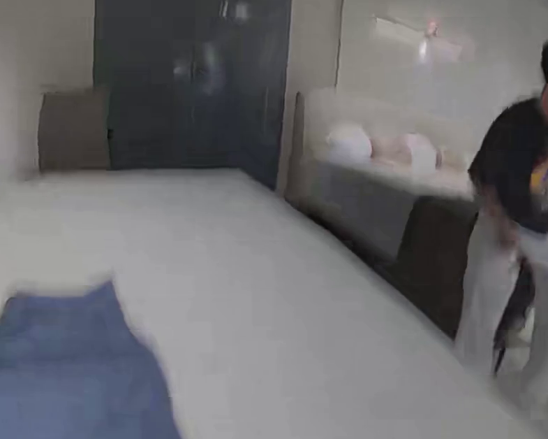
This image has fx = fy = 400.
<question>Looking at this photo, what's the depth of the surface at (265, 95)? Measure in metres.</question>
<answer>3.036 metres</answer>
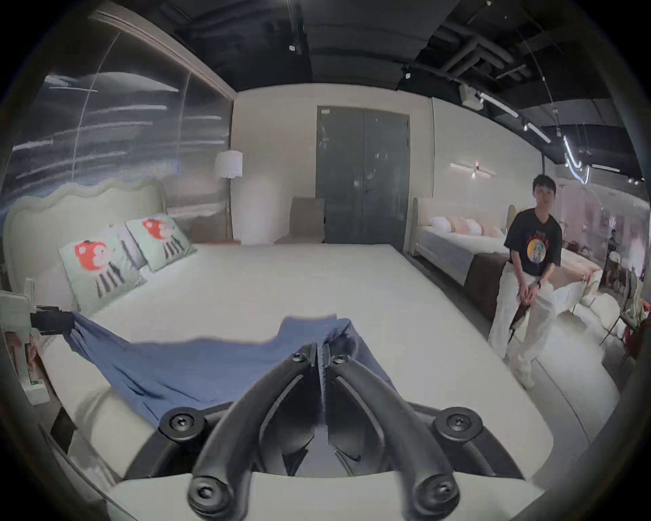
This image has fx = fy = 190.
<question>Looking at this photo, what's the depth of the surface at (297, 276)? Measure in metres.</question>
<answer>0.853 metres</answer>
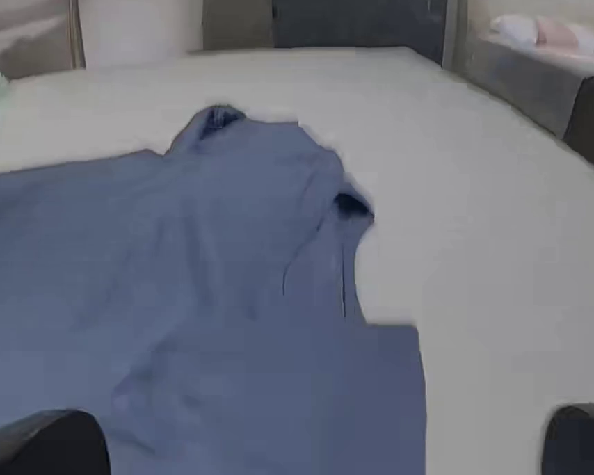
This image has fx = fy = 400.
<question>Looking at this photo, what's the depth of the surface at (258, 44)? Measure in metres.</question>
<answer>1.845 metres</answer>
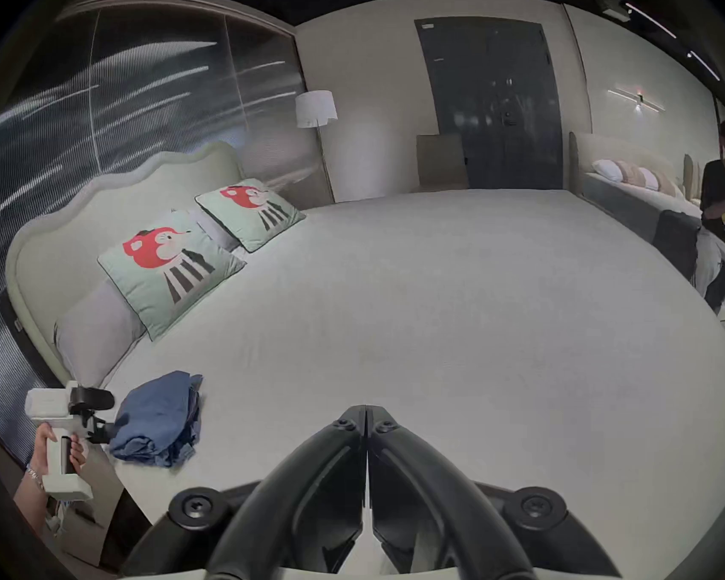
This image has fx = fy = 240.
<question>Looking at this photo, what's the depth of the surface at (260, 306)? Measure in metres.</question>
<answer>0.531 metres</answer>
